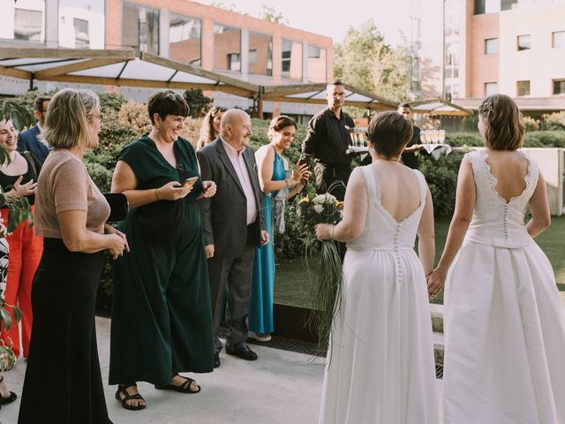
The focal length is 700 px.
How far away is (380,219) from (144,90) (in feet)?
80.5

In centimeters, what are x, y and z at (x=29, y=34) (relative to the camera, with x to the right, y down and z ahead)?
(-1126, -792, 3095)

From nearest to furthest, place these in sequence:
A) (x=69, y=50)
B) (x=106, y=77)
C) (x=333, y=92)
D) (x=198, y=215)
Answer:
(x=198, y=215), (x=333, y=92), (x=69, y=50), (x=106, y=77)

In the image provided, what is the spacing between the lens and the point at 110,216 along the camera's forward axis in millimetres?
3922

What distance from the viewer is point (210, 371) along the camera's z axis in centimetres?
518

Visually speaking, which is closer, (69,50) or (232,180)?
(232,180)

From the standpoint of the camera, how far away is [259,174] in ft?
21.0

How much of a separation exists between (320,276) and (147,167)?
1549 millimetres

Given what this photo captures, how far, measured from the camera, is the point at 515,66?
2183 inches

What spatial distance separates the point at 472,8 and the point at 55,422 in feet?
201

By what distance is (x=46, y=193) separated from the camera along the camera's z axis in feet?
11.8

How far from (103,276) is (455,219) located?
14.8 ft

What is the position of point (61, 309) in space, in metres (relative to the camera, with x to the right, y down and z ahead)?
(-1.16, 0.51, 3.66)

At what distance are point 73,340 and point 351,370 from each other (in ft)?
4.93

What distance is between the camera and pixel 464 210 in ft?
13.7

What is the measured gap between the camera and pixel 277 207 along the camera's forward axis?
6496 millimetres

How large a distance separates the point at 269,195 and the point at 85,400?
3140mm

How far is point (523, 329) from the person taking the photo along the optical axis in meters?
4.07

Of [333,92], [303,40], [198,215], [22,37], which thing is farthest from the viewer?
[303,40]

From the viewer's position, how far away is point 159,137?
193 inches

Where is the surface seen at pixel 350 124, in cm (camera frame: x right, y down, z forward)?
(78, -100, 793)

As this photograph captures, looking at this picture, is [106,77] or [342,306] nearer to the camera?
[342,306]

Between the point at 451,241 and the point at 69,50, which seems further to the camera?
the point at 69,50
